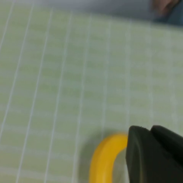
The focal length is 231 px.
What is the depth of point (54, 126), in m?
0.453
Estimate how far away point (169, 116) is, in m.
0.475
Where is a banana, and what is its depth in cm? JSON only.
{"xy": [103, 160], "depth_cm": 38.8}
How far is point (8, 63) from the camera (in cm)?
50.8
